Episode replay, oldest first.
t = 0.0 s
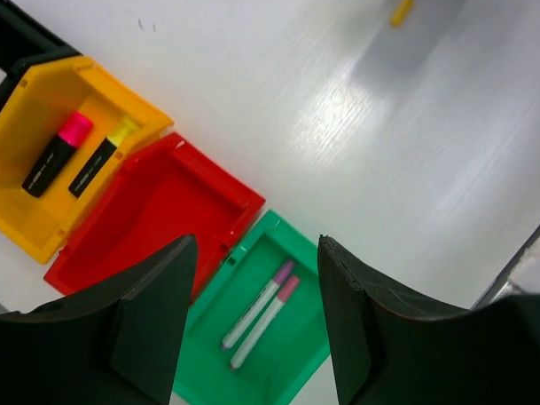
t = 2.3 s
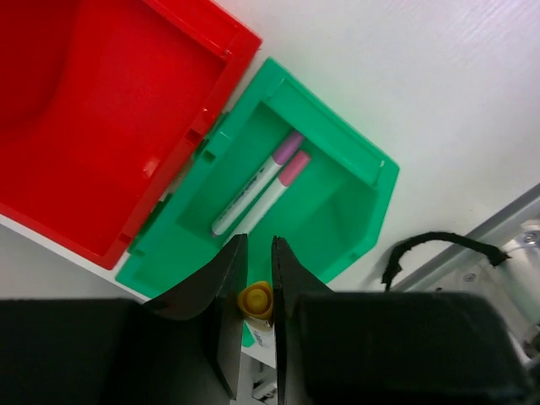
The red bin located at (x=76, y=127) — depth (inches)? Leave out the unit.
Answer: 10.1
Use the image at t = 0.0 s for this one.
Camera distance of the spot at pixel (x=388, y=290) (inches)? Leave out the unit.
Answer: 3.4
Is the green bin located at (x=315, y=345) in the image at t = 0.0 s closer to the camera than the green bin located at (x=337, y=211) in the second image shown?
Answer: no
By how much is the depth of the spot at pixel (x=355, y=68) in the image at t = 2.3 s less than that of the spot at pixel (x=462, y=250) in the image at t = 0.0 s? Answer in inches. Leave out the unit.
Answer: 5.5
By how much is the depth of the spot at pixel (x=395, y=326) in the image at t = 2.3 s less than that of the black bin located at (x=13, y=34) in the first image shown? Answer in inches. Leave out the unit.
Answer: 13.0
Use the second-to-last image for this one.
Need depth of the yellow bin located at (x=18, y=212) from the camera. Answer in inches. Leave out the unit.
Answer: 13.8
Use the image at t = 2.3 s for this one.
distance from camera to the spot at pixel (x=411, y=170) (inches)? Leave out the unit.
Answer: 10.5
